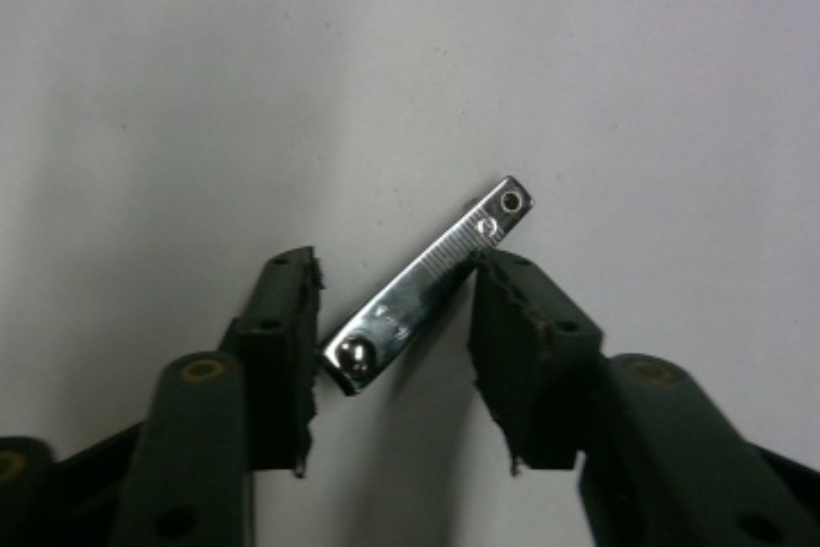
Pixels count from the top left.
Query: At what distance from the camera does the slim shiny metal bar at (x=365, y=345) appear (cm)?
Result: About 10.1 cm from the camera.
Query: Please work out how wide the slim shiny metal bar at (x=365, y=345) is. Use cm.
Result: About 1.0 cm.
